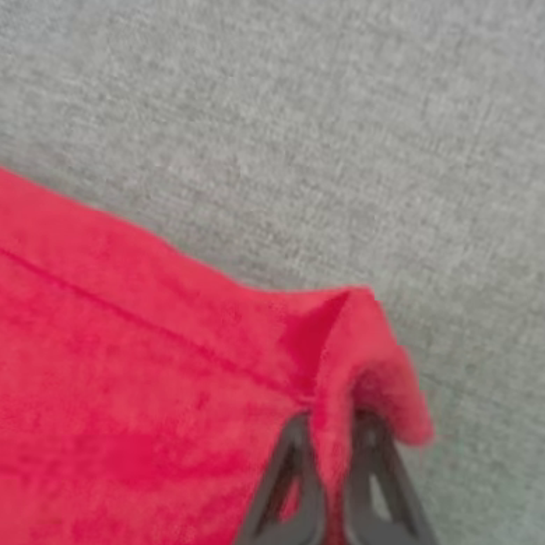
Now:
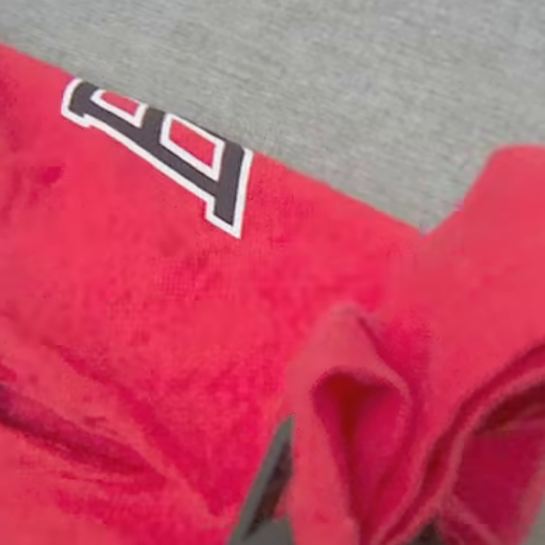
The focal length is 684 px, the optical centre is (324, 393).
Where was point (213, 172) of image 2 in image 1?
moved
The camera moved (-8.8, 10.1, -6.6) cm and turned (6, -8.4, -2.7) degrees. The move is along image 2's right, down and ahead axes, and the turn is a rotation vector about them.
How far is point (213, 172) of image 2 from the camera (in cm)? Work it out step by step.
Match in image 1: it moved, so can't triangulate
Depth ≈ 19.7 cm
